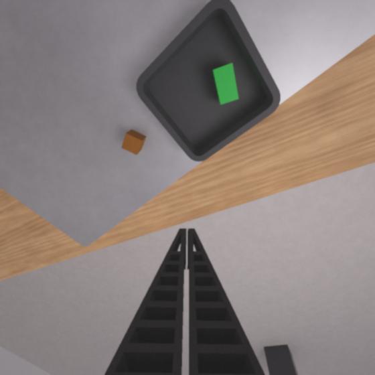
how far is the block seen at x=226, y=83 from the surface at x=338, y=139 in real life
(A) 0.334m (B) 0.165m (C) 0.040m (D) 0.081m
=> B
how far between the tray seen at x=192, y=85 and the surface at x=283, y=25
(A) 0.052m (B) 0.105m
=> B
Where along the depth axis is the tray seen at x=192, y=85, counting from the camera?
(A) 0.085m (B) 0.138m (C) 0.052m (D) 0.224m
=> D
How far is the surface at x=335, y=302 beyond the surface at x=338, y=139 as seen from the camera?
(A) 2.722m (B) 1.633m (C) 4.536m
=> B
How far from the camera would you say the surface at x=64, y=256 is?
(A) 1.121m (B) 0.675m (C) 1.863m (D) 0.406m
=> D
